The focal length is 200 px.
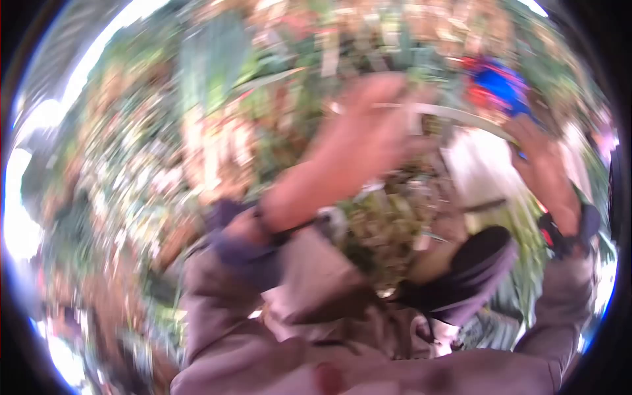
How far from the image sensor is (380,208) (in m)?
0.600

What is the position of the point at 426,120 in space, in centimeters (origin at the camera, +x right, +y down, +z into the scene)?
(55.6, -37.8, 85.0)

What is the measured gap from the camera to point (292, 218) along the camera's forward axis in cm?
20.9

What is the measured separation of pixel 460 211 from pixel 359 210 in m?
0.380

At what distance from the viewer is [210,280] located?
21.2cm

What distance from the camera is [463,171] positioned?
55.3cm

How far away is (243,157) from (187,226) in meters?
0.512

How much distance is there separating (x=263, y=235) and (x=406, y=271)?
21.68 inches

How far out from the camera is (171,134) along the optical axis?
960 mm

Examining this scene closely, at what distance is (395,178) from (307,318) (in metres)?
0.647

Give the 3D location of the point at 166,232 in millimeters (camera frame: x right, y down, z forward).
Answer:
(-853, 207, 913)

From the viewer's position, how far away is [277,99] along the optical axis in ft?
2.830

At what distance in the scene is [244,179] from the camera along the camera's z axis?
841mm

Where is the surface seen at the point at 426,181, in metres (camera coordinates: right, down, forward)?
(0.484, -0.067, 0.785)

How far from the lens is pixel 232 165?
0.779 m

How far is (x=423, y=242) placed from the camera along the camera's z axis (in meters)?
0.732
